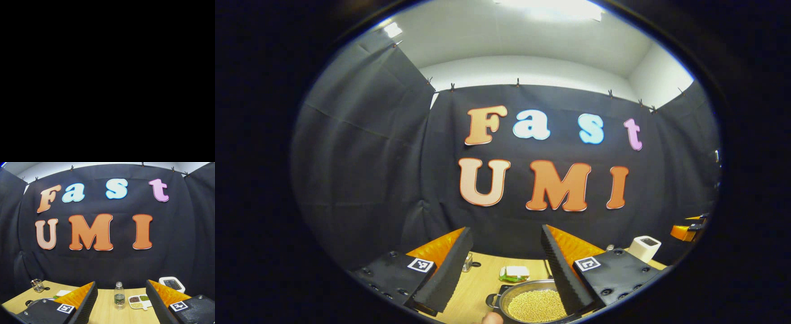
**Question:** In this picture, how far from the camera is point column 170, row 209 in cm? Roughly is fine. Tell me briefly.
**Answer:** That's 73 centimetres.

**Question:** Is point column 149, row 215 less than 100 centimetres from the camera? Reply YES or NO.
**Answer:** YES

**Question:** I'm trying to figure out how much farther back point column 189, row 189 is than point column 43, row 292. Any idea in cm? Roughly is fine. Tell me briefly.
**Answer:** Close to 9 centimetres.

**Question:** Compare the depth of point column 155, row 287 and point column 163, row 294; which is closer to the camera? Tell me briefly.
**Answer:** Point column 163, row 294 is nearer the lens.

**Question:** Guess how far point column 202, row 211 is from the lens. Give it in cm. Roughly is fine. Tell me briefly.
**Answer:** Roughly 55 centimetres.

